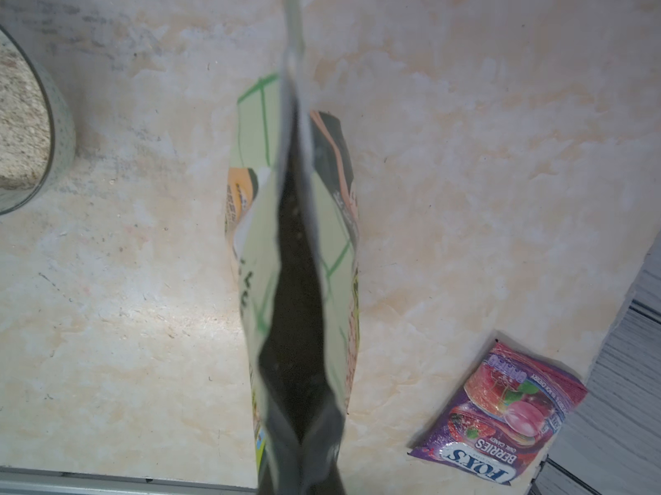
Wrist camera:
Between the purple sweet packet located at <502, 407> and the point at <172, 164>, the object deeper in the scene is the purple sweet packet located at <502, 407>.
